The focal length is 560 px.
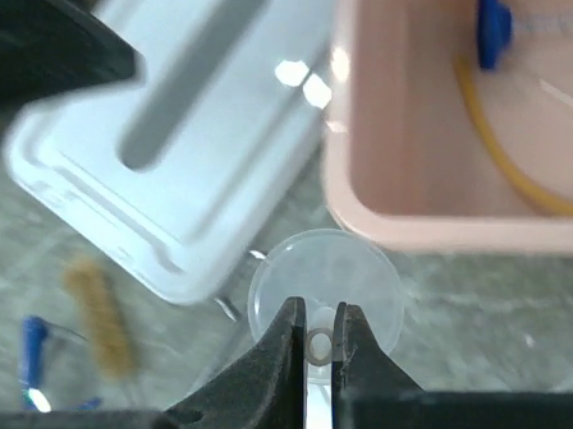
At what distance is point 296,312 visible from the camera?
0.13 m

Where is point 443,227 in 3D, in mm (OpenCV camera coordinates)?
(63, 5, 217)

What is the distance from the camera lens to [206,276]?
0.39m

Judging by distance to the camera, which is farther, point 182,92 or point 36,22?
point 182,92

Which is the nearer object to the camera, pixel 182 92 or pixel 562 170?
pixel 562 170

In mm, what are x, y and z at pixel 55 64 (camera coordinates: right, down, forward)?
(-78, -51, 202)

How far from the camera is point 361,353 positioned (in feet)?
0.33

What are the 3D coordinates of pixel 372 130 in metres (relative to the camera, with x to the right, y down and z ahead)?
(0.043, -0.041, 0.275)

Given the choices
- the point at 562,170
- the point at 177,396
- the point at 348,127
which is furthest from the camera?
the point at 177,396

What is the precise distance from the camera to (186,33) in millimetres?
435

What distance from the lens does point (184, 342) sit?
0.40 m

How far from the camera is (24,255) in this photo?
45.3 centimetres

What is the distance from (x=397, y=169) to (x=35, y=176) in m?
0.28

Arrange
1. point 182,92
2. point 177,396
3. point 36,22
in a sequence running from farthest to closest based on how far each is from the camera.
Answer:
point 182,92 > point 177,396 > point 36,22

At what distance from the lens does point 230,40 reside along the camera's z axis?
0.42 metres

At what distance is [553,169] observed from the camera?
342mm

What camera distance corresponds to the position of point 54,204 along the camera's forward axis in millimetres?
440

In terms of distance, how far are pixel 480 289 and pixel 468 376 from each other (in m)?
0.06

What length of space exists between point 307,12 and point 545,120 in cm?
18.5

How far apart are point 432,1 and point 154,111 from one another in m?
0.21

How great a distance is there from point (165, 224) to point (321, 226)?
0.11 metres

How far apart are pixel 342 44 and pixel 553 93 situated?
0.599ft

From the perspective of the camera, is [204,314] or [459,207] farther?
[204,314]
